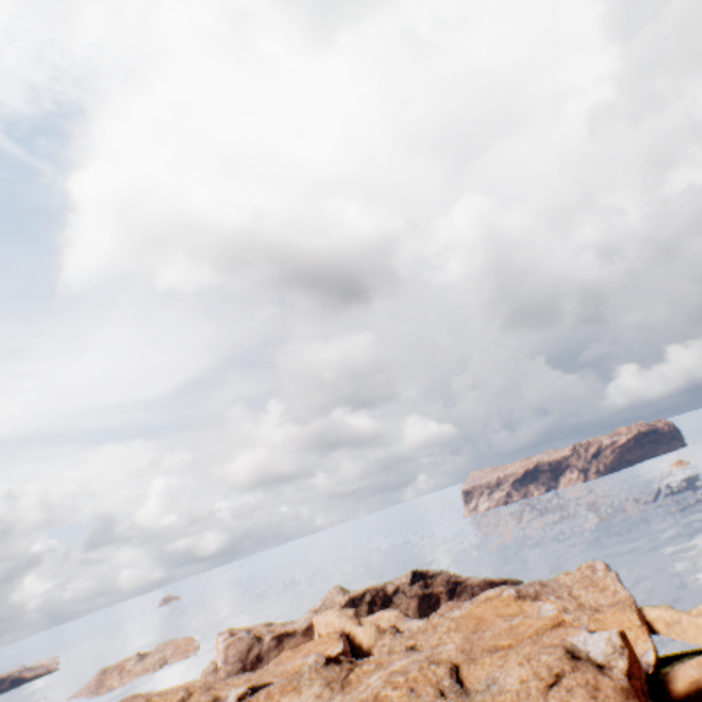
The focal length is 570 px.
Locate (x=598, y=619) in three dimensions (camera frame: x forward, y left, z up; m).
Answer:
(61.98, -27.73, -29.40)

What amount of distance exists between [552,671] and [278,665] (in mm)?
49503

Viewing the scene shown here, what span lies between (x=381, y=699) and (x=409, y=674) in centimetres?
347

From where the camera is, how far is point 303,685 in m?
57.8

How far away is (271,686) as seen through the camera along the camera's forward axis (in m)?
60.4

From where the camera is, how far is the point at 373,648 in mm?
80490

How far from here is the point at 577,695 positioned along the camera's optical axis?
118ft

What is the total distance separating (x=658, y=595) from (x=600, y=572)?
48.4 feet

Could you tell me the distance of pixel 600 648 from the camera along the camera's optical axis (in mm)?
39194

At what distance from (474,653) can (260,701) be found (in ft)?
71.4

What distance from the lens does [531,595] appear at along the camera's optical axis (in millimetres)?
72460

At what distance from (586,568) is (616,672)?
41061 millimetres

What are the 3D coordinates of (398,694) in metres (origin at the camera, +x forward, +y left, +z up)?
(42.35, -3.90, -24.26)

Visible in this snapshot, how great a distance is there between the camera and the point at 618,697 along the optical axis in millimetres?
34721

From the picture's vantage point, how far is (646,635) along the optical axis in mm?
57443

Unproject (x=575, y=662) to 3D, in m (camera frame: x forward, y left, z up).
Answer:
(38.00, -15.31, -20.63)

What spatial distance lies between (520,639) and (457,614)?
16.1 metres

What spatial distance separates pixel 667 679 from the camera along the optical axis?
43609 millimetres
